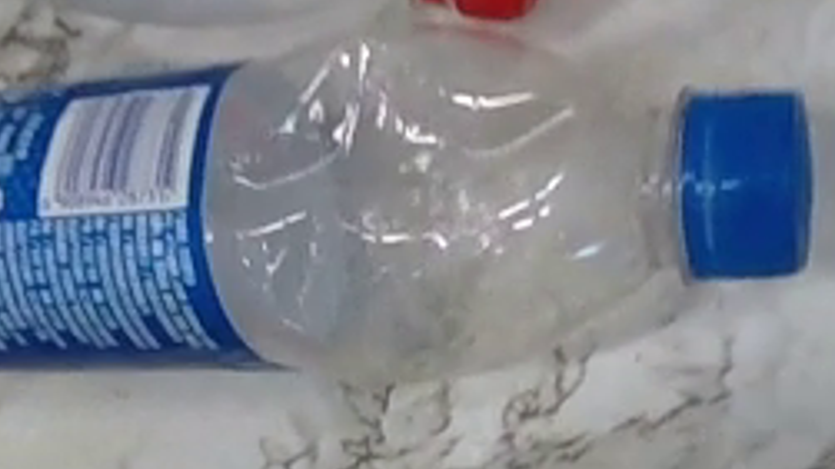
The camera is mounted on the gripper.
Q1. Which item is narrower across in real life, the blue cap at pixel 746,171 or the blue-capped bottle at pixel 414,204?
(a) the blue cap
(b) the blue-capped bottle
A1. (a)

Q2. In the camera view, which way is the blue-capped bottle at pixel 414,204 from the blue cap at pixel 746,171: left or right?
(a) right
(b) left
A2. (b)

